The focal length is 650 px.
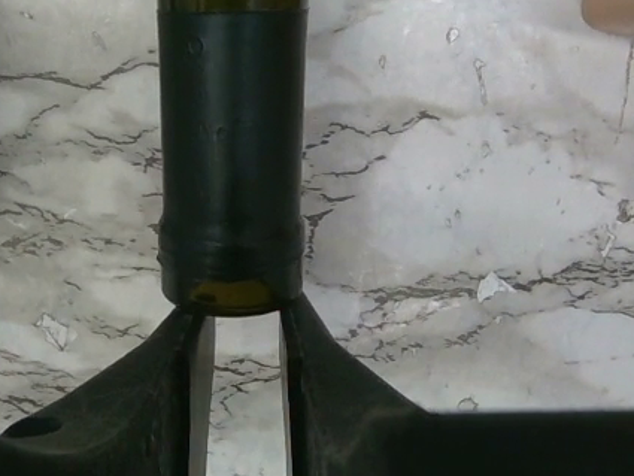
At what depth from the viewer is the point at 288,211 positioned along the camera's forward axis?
0.125 metres

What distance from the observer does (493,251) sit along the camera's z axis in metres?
0.182

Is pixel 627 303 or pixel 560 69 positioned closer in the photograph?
pixel 560 69

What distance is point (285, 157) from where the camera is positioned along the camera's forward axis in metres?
0.120

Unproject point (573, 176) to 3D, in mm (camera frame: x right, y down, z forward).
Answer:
(69, -17, 178)

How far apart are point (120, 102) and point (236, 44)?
65 millimetres

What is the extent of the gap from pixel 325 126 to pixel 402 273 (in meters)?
0.046

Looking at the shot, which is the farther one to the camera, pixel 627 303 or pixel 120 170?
pixel 627 303

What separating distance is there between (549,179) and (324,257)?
0.210ft

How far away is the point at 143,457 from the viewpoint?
67mm

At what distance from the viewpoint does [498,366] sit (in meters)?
0.192

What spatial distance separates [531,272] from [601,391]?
0.045 m

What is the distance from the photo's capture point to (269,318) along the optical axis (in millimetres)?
183

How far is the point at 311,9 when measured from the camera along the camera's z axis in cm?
16.0

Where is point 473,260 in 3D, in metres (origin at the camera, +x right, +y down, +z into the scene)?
(0.043, 0.006, 0.182)

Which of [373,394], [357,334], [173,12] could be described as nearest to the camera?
[373,394]

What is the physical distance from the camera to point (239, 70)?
0.110m

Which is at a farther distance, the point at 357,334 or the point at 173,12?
the point at 357,334

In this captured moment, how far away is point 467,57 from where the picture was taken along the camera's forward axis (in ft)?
0.546

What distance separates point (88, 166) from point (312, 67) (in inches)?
2.51

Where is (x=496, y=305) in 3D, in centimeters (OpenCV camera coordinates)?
(5.0, 1.9, 18.7)

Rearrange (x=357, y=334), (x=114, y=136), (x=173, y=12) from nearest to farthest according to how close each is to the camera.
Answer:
(x=173, y=12) < (x=114, y=136) < (x=357, y=334)

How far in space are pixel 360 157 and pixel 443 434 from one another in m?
0.141
